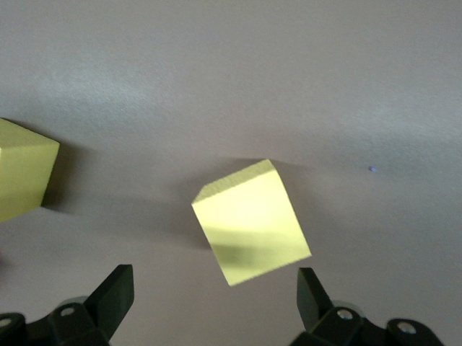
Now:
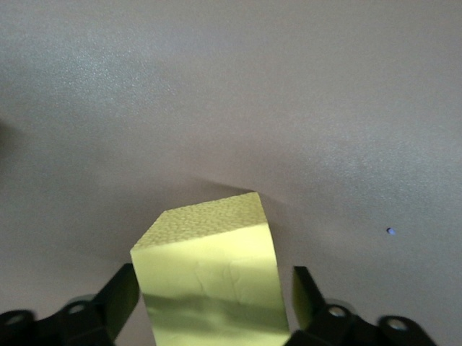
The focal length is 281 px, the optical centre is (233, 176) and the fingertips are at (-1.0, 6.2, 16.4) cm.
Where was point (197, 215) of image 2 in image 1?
[228, 180]
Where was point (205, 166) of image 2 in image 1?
[226, 147]
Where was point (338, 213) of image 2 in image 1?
[329, 162]
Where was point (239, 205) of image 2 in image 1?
[256, 168]
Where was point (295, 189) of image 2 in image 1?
[294, 151]
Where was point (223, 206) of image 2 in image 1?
[245, 171]
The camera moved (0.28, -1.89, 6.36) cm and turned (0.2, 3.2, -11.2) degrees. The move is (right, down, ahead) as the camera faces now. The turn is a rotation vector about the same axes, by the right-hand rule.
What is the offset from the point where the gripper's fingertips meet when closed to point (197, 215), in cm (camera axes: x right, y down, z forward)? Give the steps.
Match in image 1: (228, 180)
Lens distortion: small
With the camera's turn undone = (228, 180) rotated by (-0.2, -3.2, 11.2) degrees = (212, 178)
Disparity in y = 178 - 215 = -37 px
Pixels from centre = 178 - 176 = 2 px
Depth = (focal length · move down - pixels from centre · move ahead) / disparity = (281 · (-1.89) - 2 · 6.36) / (-37) = (-531.09 - 12.72) / (-37) = -543.81 / (-37) = 14.7 cm
Right of the camera = (x - centre x) · depth / focal length = (197 - 233) · 14.7 / 281 = -1.9 cm
Down from the camera = (y - centre y) · depth / focal length = (215 - 176) · 14.7 / 281 = 2.0 cm
Offset = (right, down, depth) - fingertips = (-1.9, 2.0, 14.7) - (-1.0, 6.2, 16.4) = (-0.9, -4.2, -1.7) cm
If I closed now, would that point be between the fingertips? no
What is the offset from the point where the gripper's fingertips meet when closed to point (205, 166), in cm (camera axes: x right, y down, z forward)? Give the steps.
Match in image 1: (226, 147)
Lens distortion: small
With the camera's turn undone = (226, 147) rotated by (-0.2, -3.2, 11.2) degrees = (216, 146)
Disparity in y = 146 - 166 = -20 px
Pixels from centre = 146 - 176 = -30 px
Depth = (focal length · move down - pixels from centre · move ahead) / disparity = (281 · (-1.89) - (-30) · 6.36) / (-20) = (-531.09 - (-190.8)) / (-20) = -340.29 / (-20) = 17.0 cm
Right of the camera = (x - centre x) · depth / focal length = (205 - 233) · 17.0 / 281 = -1.7 cm
Down from the camera = (y - centre y) · depth / focal length = (166 - 176) · 17.0 / 281 = -0.6 cm
Offset = (right, down, depth) - fingertips = (-1.7, -0.6, 17.0) - (-1.0, 6.2, 16.4) = (-0.7, -6.8, 0.6) cm
If I closed now, would that point be between the fingertips? no
